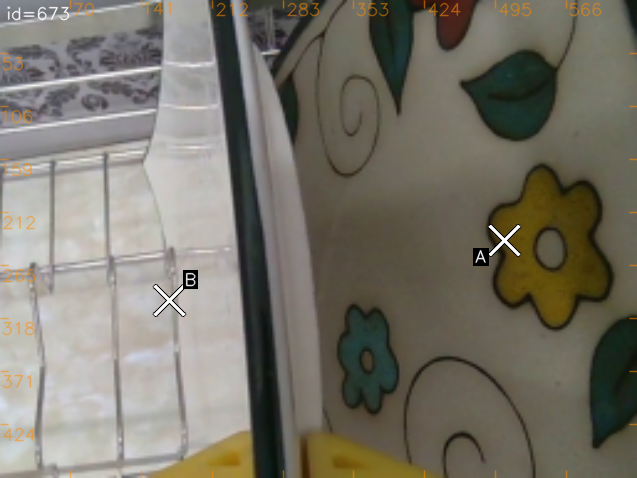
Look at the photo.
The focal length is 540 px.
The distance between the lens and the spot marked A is 0.121 m.
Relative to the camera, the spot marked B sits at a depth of 0.296 m.
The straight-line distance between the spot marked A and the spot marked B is 0.218 m.
